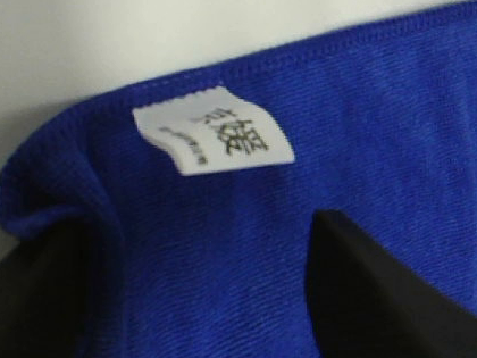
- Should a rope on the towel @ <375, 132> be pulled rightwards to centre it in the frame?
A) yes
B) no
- B) no
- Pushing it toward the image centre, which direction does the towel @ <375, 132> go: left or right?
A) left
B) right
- A) left
